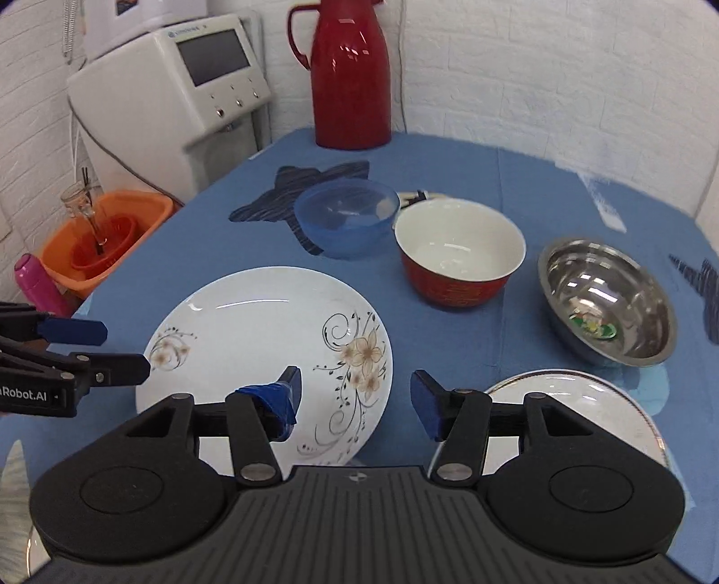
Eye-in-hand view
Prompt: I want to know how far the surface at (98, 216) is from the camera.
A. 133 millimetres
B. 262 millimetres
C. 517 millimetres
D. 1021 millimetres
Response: C.

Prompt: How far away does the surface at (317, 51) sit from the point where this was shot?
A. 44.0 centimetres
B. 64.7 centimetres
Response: A.

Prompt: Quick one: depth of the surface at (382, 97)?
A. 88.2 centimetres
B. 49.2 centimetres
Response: B.

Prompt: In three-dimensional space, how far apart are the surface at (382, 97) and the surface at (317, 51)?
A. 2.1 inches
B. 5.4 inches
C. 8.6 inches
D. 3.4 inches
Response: B.

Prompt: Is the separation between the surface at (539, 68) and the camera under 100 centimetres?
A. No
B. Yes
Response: B.

